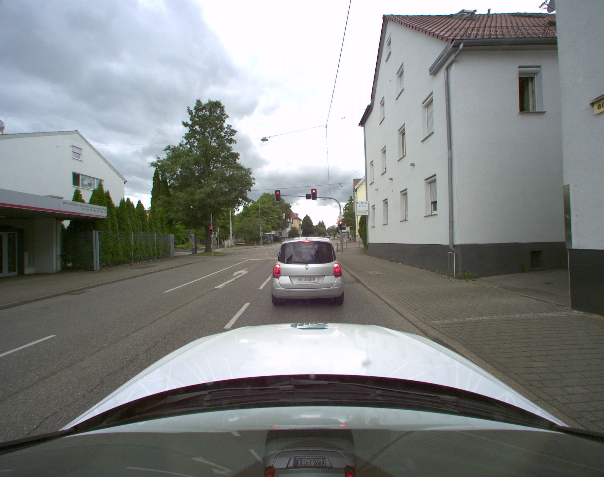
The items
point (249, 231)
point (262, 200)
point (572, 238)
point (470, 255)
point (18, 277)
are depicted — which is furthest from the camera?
point (262, 200)

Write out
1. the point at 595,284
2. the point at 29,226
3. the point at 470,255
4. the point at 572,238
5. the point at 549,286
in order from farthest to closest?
1. the point at 29,226
2. the point at 470,255
3. the point at 549,286
4. the point at 572,238
5. the point at 595,284

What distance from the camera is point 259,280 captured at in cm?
838

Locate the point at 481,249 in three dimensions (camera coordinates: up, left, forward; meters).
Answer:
(-0.38, -5.40, 6.96)

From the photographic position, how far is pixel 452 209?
23.4 ft

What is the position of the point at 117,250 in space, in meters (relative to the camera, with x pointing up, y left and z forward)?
(-0.74, 11.07, 13.25)

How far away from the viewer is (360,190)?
3979cm

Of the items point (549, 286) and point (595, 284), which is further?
point (549, 286)

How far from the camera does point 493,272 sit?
695 cm

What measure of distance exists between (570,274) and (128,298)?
10120 mm

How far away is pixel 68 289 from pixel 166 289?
12.1ft

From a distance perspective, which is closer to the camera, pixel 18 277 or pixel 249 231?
pixel 18 277

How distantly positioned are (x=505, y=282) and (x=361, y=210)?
10570mm

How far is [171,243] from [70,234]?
7.47 m

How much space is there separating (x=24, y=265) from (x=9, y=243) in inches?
48.1

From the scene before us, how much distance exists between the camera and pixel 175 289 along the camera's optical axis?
289 inches

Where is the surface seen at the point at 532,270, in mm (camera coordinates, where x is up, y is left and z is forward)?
(-1009, -6961, 6945)

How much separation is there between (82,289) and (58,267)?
637 centimetres

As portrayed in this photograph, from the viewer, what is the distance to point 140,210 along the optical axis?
1593 centimetres

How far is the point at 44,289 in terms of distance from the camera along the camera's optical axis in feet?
25.7

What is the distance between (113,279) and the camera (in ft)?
32.2

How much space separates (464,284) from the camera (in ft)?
20.5
